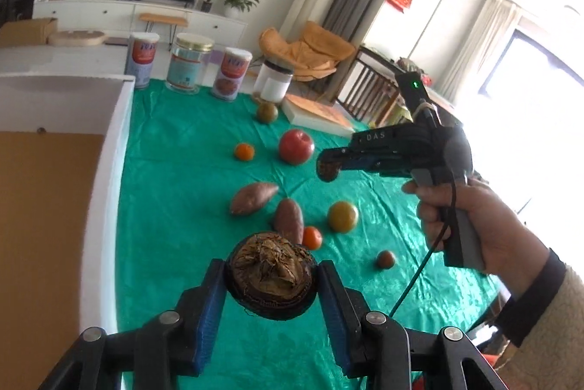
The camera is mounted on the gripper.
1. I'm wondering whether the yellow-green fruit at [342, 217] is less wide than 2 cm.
No.
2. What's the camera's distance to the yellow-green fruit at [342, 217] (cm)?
Looks like 39.8 cm.
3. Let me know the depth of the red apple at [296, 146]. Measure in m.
About 0.475 m from the camera.
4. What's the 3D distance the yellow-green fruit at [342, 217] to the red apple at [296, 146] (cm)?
About 15.7 cm.
